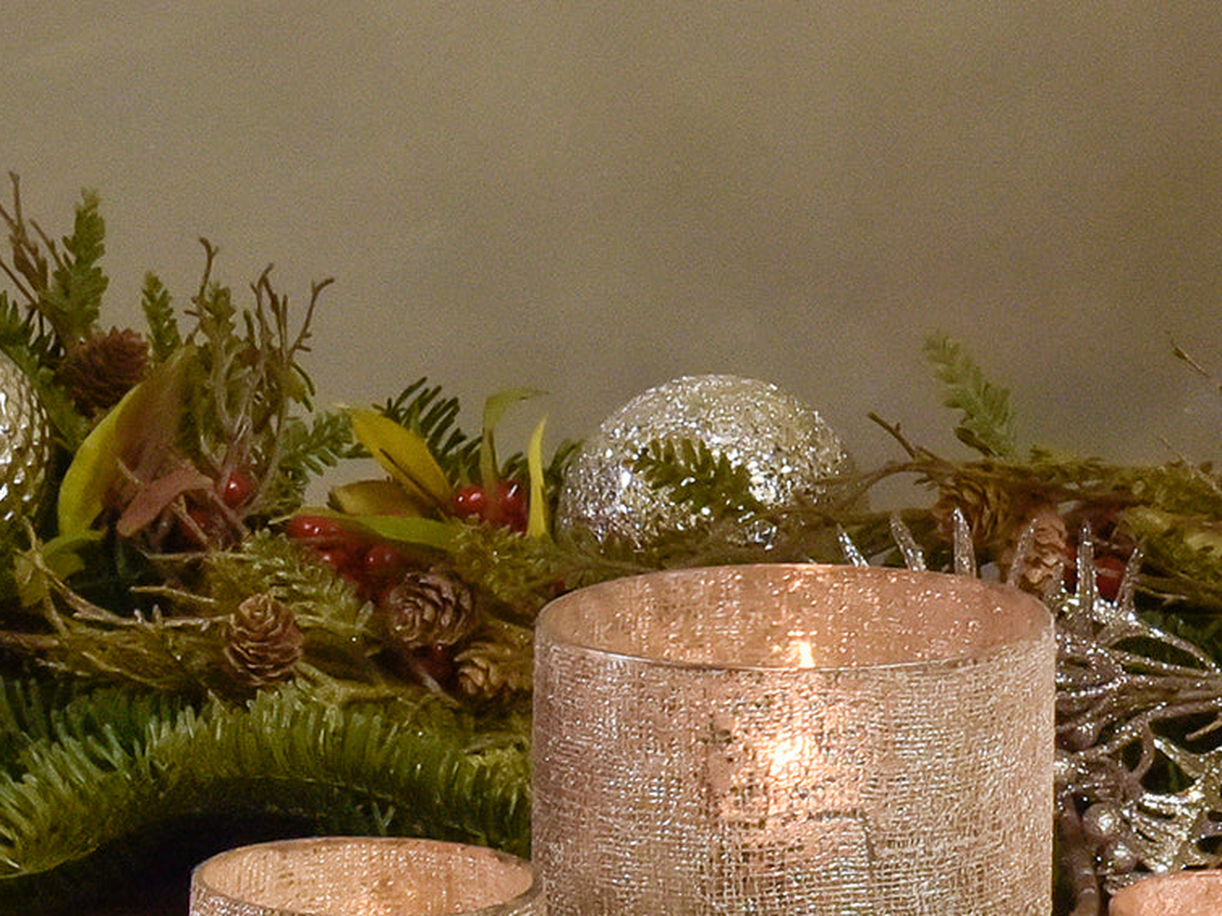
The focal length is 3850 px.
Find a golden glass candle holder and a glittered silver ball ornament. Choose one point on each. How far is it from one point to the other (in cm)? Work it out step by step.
Golden glass candle holder: pixel (795, 877), depth ~ 88.3 cm
Glittered silver ball ornament: pixel (724, 429), depth ~ 120.7 cm
Gap in the image plane ~ 11.4 cm
Depth gap = 120.7 - 88.3 = 32.4 cm
Total distance = sqrt(gap in the image plane**2 + depth gap**2) = sqrt(11.4**2 + 32.4**2) = 34.3 cm
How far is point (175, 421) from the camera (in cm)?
120.4
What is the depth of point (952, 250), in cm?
158.1
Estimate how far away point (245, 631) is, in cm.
109.2
